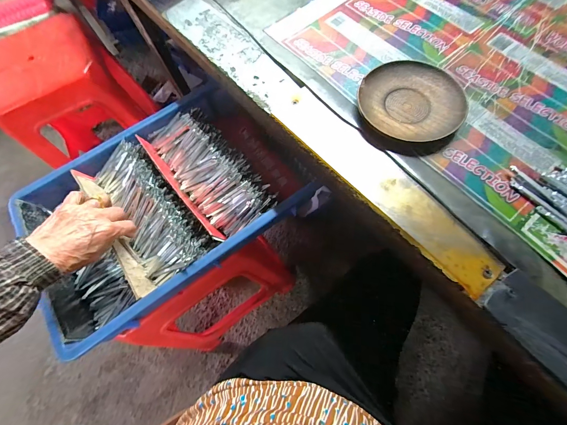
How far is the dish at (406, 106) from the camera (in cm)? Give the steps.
Endpoints: (357, 101), (467, 101)
Actual size ≈ 12.7 cm
Size in pixels = 467 - 357 = 110 px
Focal length ≈ 260 px
Depth = focal length * actual size / size in pixels = 260 * 12.7 / 110 = 30.0 cm
